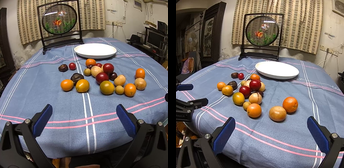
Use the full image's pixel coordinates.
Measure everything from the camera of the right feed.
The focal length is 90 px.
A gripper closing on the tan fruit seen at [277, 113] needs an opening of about 0.05m.
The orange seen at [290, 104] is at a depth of 0.23m.
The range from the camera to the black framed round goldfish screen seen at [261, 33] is 0.63m.
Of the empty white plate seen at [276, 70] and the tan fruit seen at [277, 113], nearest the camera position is the tan fruit.
